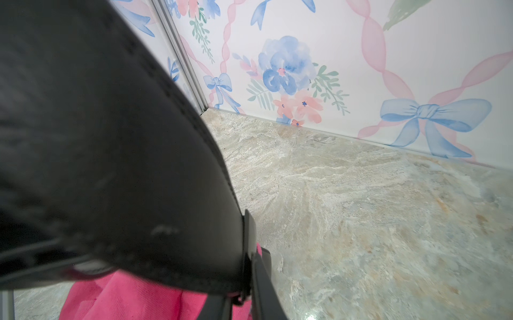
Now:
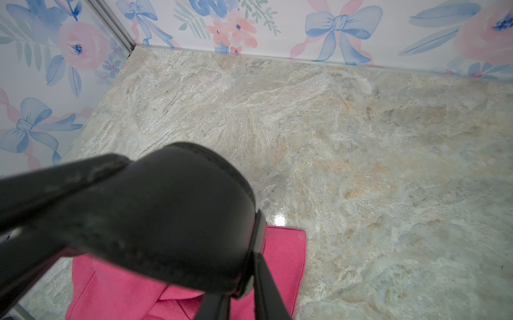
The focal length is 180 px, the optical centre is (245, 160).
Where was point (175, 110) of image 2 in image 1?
[228, 167]
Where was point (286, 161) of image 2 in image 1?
[352, 260]
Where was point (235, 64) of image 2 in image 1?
[295, 135]
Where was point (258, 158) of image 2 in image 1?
[312, 245]
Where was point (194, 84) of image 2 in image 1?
[252, 147]
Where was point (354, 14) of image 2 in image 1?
[448, 105]
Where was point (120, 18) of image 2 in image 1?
[203, 87]
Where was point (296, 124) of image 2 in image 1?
[367, 213]
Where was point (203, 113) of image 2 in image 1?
[255, 176]
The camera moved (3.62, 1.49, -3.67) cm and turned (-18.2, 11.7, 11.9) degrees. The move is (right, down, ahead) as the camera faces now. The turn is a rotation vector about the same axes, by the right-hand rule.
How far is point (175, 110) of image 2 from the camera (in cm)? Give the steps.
Match in image 1: (228, 167)
Lens distortion: small
Without the rotation = (228, 167) rotated by (18.2, -11.7, -11.9) degrees = (184, 116)
Disparity in x = 184 - 175 = 9 px, too small to triangulate
Estimated depth ~ 49.0 cm
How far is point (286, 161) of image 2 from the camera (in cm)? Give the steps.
Match in image 1: (352, 260)
Lens distortion: small, but non-square pixels can throw off triangulation
Estimated depth ~ 38.0 cm
